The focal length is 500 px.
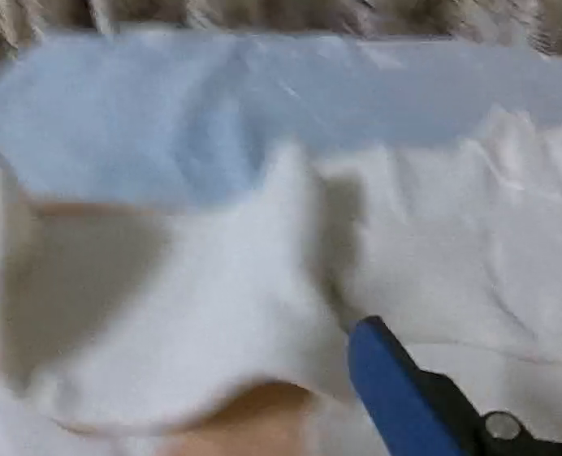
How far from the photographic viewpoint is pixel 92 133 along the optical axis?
336 millimetres

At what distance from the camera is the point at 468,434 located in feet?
0.26

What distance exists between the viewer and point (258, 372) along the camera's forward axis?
177 millimetres

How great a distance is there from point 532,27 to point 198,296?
55.4 centimetres

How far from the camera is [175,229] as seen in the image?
0.913ft

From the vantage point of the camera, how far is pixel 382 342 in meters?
0.11

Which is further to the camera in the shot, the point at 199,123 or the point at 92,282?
the point at 199,123

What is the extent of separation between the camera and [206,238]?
274 millimetres

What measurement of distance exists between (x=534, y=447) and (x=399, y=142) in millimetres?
285

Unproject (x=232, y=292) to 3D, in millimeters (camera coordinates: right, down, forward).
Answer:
(-21, 29, 225)

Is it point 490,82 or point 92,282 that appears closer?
point 92,282

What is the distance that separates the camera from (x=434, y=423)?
8.2 centimetres

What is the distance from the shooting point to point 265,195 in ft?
0.85

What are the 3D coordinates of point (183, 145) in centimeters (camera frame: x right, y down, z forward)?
(-6.6, -5.6, 32.9)

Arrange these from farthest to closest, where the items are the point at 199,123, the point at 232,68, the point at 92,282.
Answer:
the point at 232,68 > the point at 199,123 > the point at 92,282

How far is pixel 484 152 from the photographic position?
1.043 ft

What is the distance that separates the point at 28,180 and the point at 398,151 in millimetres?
246

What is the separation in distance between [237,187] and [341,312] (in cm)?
11.5

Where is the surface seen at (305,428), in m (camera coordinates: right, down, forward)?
(0.014, 0.085, 0.203)

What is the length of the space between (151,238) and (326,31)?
1.793ft

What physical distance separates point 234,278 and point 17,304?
0.12m

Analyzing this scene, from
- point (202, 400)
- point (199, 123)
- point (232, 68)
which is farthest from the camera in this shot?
point (232, 68)

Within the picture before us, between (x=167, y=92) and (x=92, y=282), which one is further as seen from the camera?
(x=167, y=92)
